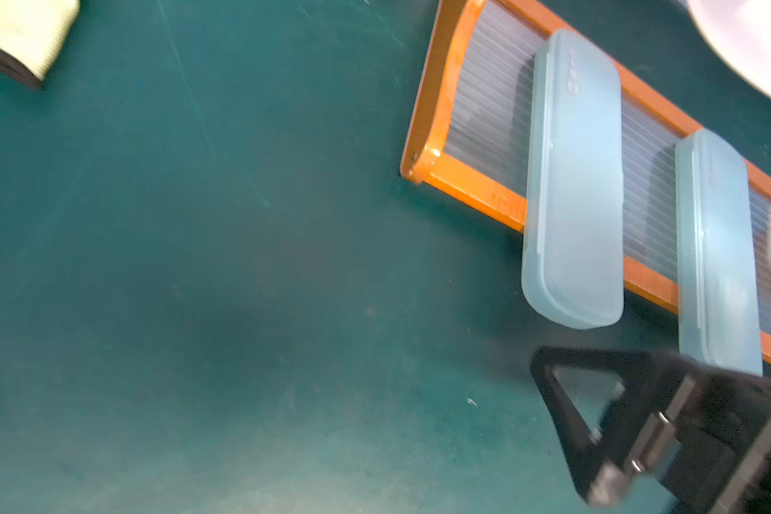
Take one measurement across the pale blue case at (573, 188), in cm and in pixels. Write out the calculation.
Physical span ~ 20.5 cm
Edges: (572, 327), (576, 34)
Span in pixels = sqrt((576 - 572)**2 + (327 - 34)**2) = 293 px
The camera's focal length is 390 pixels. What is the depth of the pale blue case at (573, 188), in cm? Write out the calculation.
Distance from the camera = focal length * physical span / span in pixels = 390 * 20.5 / 293 = 27.3 cm
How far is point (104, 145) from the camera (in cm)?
19.8
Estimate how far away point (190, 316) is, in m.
0.199
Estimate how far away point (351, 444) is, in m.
0.218
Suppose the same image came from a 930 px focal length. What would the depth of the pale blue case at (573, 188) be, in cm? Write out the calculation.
Distance from the camera = focal length * physical span / span in pixels = 930 * 20.5 / 293 = 65.1 cm
